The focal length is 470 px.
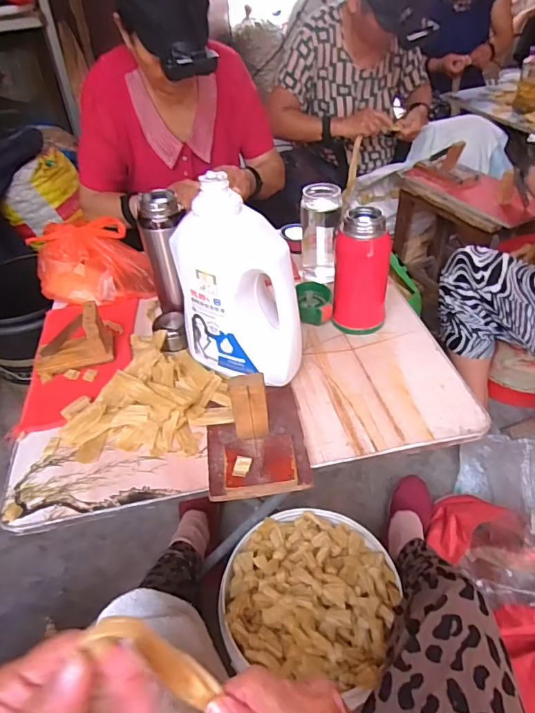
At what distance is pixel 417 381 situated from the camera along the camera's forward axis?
0.66m

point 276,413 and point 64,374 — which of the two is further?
point 64,374

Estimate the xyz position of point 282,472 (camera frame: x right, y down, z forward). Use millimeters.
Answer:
(17, 131, 529)

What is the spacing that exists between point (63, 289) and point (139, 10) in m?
0.52

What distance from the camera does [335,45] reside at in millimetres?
1377

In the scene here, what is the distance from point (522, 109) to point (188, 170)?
1.16 meters

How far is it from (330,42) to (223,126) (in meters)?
0.51

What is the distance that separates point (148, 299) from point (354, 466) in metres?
0.63

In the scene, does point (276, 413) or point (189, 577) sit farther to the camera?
point (189, 577)

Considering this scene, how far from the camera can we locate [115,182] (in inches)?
44.58

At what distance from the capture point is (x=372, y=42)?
141.3cm

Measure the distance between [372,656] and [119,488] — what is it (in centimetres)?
40.2

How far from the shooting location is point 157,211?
67.9 centimetres

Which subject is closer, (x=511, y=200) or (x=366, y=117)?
(x=511, y=200)

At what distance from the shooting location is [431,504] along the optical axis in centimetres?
103.4

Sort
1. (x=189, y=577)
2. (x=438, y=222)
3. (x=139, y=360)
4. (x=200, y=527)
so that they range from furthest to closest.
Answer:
(x=438, y=222), (x=200, y=527), (x=189, y=577), (x=139, y=360)

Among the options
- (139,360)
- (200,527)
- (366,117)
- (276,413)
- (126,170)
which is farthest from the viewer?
(366,117)

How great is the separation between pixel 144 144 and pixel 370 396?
84.7cm

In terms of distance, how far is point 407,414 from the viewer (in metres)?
0.61

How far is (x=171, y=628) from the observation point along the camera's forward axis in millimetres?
523

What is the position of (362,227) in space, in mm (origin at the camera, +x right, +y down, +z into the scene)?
(131, -177, 646)

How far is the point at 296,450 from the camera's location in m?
0.56

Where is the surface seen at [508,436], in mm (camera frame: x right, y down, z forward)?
(600, 199, 1171)
